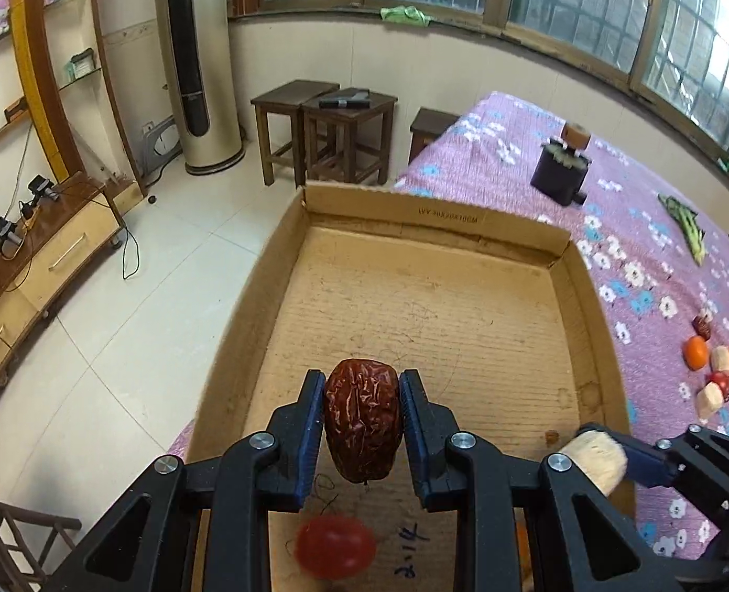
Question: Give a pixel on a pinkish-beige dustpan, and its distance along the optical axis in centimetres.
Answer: Can't see any pinkish-beige dustpan

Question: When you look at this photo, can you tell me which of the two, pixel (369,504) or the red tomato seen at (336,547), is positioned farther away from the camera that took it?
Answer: Pixel (369,504)

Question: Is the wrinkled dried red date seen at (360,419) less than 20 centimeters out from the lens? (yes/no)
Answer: Yes

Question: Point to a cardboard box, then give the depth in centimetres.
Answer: (446,220), 21.3 centimeters

